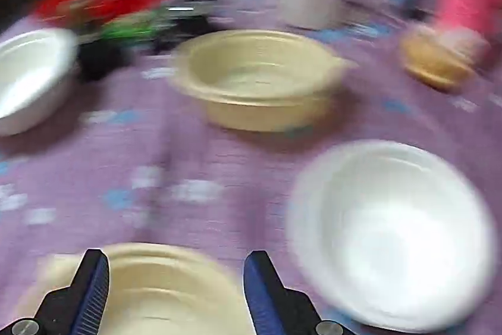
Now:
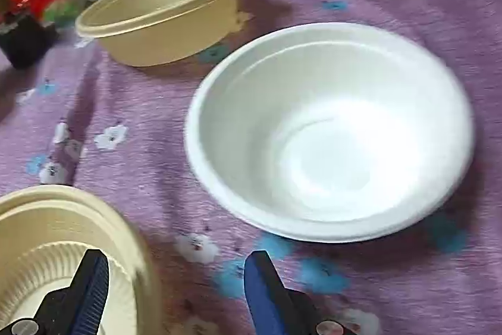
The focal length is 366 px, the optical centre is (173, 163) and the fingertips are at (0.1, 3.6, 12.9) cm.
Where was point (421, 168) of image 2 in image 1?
[448, 280]
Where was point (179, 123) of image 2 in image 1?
[264, 195]
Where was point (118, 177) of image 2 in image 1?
[204, 234]
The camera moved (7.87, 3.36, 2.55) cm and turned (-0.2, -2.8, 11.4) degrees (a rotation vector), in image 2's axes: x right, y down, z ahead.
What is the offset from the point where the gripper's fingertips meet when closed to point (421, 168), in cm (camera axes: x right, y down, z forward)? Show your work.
Match in image 1: (448, 280)
Lens distortion: too large to triangulate
Estimated depth ≈ 13.8 cm
Right of the camera ≈ 11.2 cm
Down from the camera ≈ 0.2 cm
Offset = (right, down, depth) − fingertips = (11.2, 0.2, 13.8) − (0.1, 3.6, 12.9) = (11.1, -3.4, 0.9) cm
Is that point where the fingertips would close? no
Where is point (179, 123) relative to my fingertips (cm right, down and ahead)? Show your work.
Match in image 1: (264, 195)
Lens distortion: small
Corrected for the turn = (264, 195) rotated by (0.2, 2.8, -11.4) degrees = (288, 173)
Disparity in x = 288 − 179 = 109 px
Pixels from centre = 288 − 173 = 115 px
Depth = (focal length × move right − pixels from centre × move ahead) ÷ disparity = (366 × 7.87 − 115 × 2.55) ÷ 109 = (2880.42 − 293.25) ÷ 109 = 2587.17 ÷ 109 = 23.7 cm
Right of the camera = (x − centre x) × depth ÷ focal length = (179 − 173) × 23.7 ÷ 366 = 0.4 cm
Down from the camera = (y − centre y) × depth ÷ focal length = (123 − 163) × 23.7 ÷ 366 = -2.6 cm
Offset = (right, down, depth) − fingertips = (0.4, -2.6, 23.7) − (0.1, 3.6, 12.9) = (0.3, -6.2, 10.8) cm
Is that point where the fingertips would close? no
